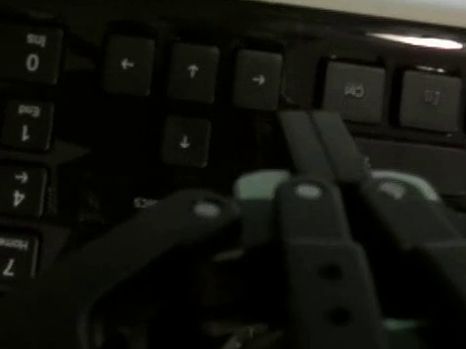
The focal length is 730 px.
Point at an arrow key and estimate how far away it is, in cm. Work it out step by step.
Pixel: (194, 73)
Opposite edges: (190, 99), (196, 44)
Span in pixels = √((196 − 190)² + (99 − 44)²) = 55 px
Physical span ≈ 1.6 cm
Depth = focal length × physical span ÷ span in pixels = 730 × 1.6 ÷ 55 = 21.2 cm
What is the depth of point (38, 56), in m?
0.206
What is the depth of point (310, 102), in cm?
21.4
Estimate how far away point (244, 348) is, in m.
0.094
